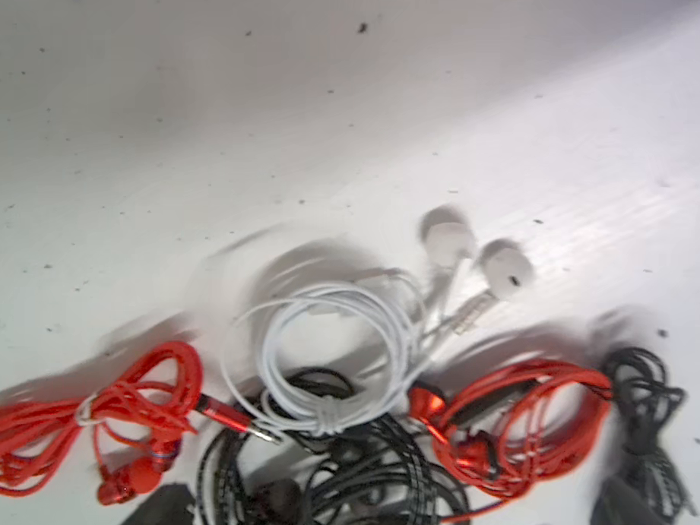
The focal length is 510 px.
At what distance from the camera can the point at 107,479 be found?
209 millimetres

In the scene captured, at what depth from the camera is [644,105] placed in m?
0.153

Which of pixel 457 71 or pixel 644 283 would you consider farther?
pixel 644 283

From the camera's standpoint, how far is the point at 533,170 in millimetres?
162

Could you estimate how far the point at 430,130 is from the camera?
0.159 meters

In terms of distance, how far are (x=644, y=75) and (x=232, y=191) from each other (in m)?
0.136

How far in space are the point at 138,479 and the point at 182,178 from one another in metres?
0.110

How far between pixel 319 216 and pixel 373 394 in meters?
0.063

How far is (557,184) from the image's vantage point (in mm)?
164

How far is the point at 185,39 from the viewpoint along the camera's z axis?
15.1 cm

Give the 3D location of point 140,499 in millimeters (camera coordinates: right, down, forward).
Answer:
(-82, 86, 219)

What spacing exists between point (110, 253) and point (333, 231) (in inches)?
2.92

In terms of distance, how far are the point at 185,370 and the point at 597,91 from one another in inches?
6.25

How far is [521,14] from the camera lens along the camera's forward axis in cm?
14.4

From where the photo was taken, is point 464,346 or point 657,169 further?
point 464,346

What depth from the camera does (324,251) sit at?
0.176 m

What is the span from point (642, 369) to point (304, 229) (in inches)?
5.03

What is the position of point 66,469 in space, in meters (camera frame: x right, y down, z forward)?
(-0.108, 0.073, 0.214)

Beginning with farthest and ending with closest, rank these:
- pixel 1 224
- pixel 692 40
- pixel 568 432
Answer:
pixel 568 432 > pixel 1 224 > pixel 692 40

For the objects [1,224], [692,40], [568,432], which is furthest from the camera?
[568,432]

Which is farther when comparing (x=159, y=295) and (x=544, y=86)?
(x=159, y=295)

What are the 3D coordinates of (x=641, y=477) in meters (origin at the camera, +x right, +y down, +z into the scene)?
(0.113, 0.077, 0.195)

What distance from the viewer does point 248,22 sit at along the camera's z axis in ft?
0.486
